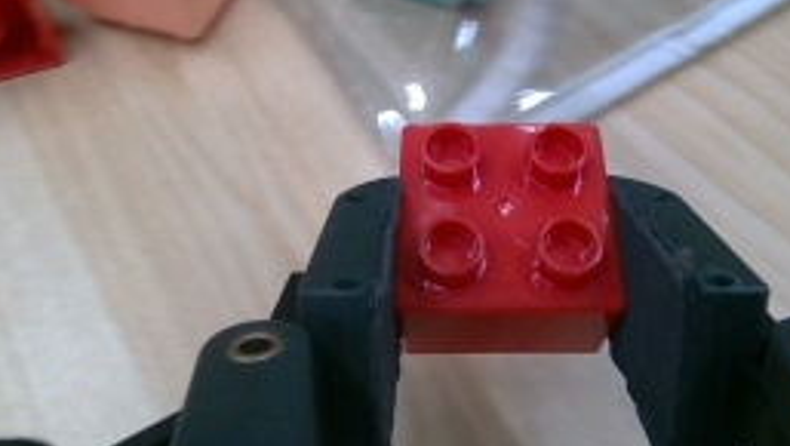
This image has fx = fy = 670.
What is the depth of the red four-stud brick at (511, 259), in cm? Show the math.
Real size ≈ 3.5 cm
Edges: (511, 124), (511, 352)
Size in pixels = 352 - 124 = 228 px
Distance from the camera = focal length * real size / size in pixels = 670 * 3.5 / 228 = 10.3 cm
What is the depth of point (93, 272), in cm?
14.5
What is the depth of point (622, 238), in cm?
9.0
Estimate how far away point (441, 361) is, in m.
0.138
